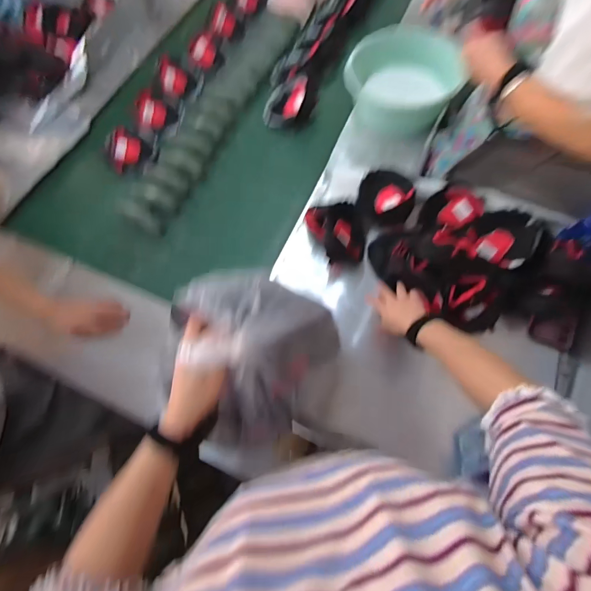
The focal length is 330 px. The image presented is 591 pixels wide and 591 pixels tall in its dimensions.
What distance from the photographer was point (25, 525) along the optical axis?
3.437 feet

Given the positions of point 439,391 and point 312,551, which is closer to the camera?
point 312,551

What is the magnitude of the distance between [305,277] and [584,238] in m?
0.599

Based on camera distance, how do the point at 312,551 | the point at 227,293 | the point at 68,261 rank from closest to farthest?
1. the point at 312,551
2. the point at 227,293
3. the point at 68,261

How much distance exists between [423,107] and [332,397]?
33.51 inches

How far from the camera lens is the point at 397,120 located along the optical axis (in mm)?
952

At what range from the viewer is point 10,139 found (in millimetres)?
1037

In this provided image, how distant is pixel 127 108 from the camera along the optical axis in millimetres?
1024

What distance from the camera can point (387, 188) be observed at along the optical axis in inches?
32.65

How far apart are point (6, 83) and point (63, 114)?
19.1 centimetres

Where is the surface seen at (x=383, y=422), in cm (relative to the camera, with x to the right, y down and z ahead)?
(16.8, 24.5, 63.4)

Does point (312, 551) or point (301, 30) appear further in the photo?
point (301, 30)

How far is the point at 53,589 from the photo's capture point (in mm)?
311

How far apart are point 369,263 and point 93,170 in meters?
0.883

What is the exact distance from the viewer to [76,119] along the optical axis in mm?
1080

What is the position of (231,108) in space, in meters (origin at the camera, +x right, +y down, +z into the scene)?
(-0.196, -0.574, 1.015)

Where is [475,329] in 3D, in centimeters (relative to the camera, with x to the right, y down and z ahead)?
(37.4, 7.1, 68.9)

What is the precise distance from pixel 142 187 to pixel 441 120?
870 mm

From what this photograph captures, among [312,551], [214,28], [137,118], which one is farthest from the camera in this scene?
[214,28]

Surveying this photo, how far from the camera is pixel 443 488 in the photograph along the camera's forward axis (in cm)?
27.0

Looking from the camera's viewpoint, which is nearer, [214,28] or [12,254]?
[12,254]

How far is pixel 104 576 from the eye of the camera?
1.028 ft

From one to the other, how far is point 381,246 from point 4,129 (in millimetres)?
1216
